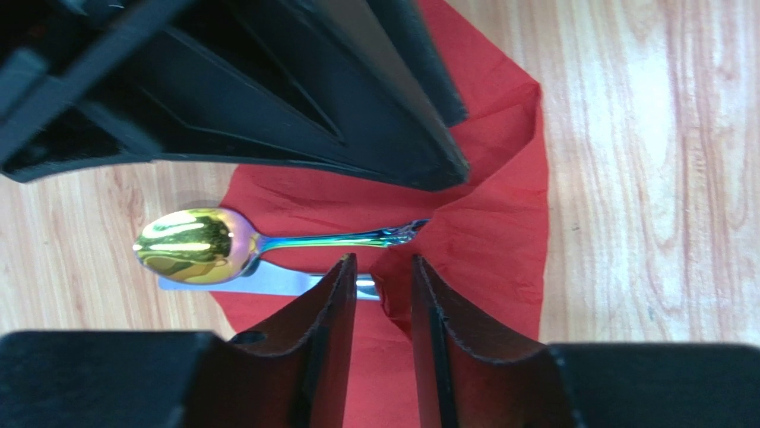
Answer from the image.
<question>My fingers vs the paper napkin at column 485, row 241: how far apart, left to right? Roughly is fine.</question>
<answer>4 cm right</answer>
<question>Would the hand remain short of the paper napkin at column 485, row 241 following a 3.2 cm forward move along its axis? True or false?</question>
<answer>false</answer>
